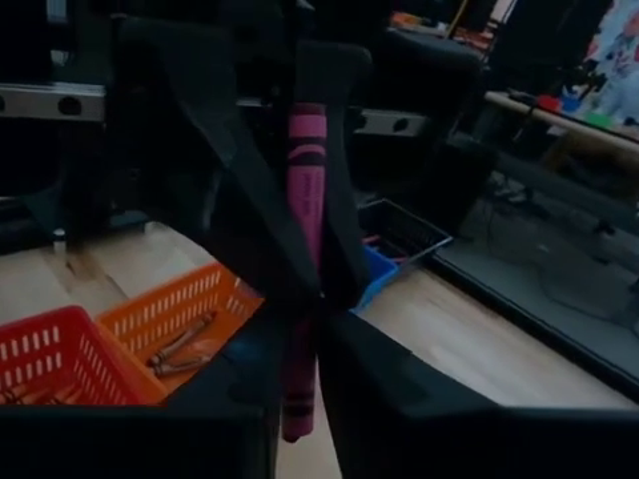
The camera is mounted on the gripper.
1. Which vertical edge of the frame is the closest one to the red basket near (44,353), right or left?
left
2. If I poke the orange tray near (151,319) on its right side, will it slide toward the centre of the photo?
no
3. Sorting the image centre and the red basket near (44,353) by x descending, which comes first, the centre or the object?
the centre
